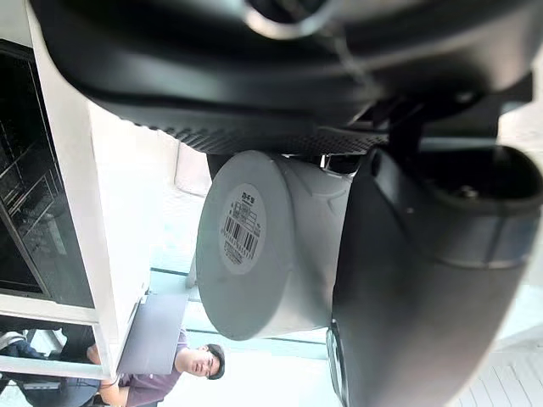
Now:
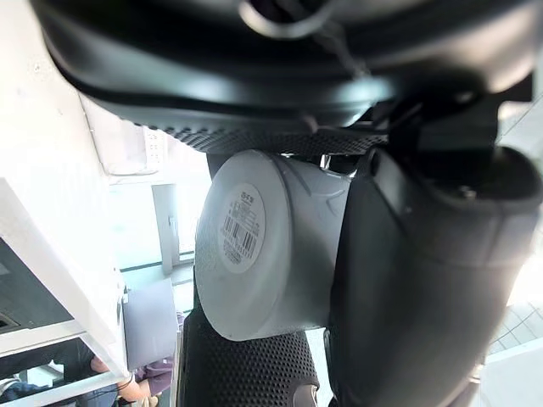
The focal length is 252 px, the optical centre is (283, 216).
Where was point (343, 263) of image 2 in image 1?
on the gripper
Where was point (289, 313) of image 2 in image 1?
moved
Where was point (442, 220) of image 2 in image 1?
on the gripper
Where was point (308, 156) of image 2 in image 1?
on the gripper
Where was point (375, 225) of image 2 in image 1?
on the gripper
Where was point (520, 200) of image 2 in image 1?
on the gripper
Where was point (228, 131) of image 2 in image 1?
on the gripper
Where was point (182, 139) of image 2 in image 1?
on the gripper
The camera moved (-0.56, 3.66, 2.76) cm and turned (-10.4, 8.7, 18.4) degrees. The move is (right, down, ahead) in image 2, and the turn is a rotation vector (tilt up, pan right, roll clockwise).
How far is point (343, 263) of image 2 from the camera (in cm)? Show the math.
Same point in image 1: it moves with the camera, so can't triangulate
Depth: about 6.1 cm
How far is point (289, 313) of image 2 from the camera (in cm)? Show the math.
Same point in image 1: it moved, so can't triangulate
Depth: about 6.7 cm
